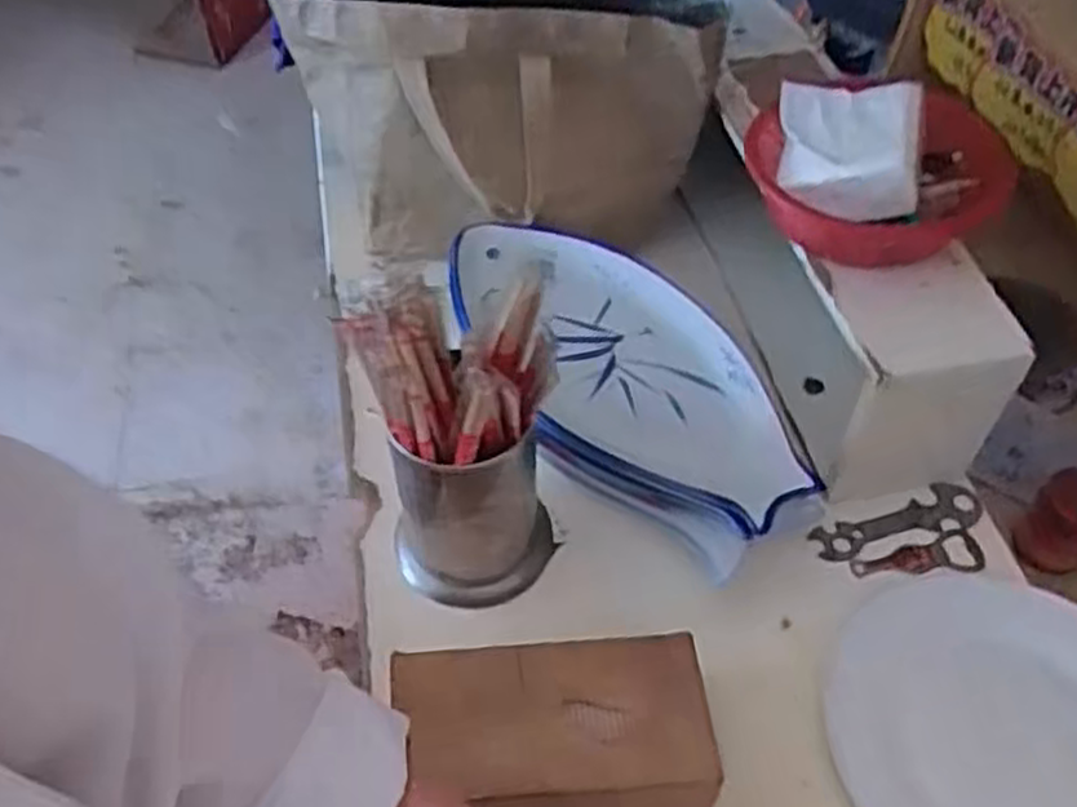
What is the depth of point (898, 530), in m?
0.720
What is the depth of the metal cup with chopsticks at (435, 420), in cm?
64.3
